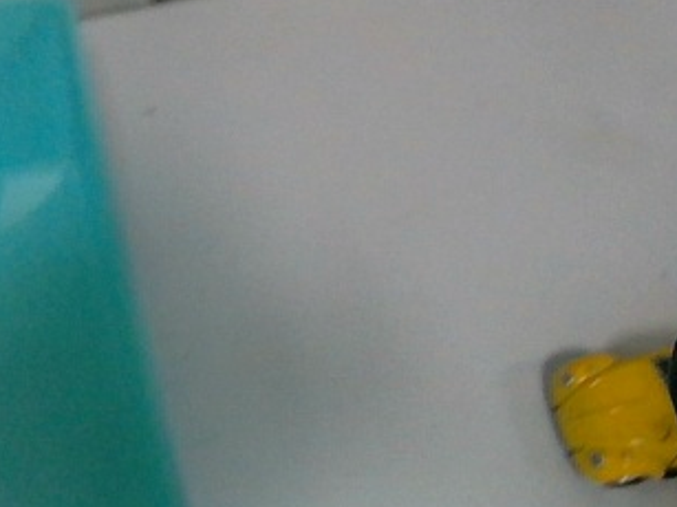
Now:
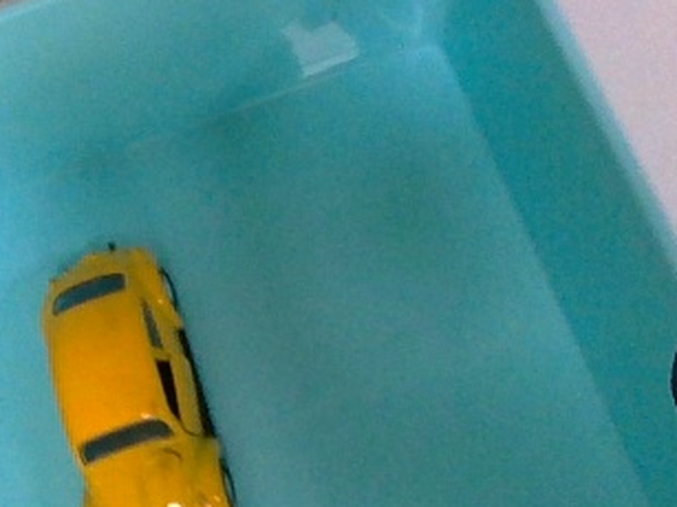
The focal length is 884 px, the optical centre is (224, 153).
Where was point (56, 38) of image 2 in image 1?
out of view
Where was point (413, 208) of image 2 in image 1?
[29, 290]
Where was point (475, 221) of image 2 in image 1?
[76, 304]
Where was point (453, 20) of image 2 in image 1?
[80, 140]
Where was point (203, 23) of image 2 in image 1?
out of view
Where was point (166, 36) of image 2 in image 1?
out of view
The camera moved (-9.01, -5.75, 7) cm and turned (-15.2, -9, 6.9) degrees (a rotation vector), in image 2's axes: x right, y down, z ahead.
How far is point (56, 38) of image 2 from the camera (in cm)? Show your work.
Same point in image 1: out of view, so can't triangulate
Estimated depth ≈ 27.4 cm
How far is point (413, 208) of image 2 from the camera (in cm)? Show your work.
Same point in image 1: (29, 290)
Lens distortion: small
Corrected for the turn = (29, 290) rotated by (15.2, 9, -6.9) degrees = (176, 67)
Parallax in x = 176 - 413 = -237 px
Pixels from centre = 176 - 224 = -48 px
Depth = (focal length · move right - pixels from centre · move ahead) / parallax = (884 · (-9.01) - (-48) · 7) / (-237) = (-7964.84 - (-336)) / (-237) = -7628.84 / (-237) = 32.2 cm
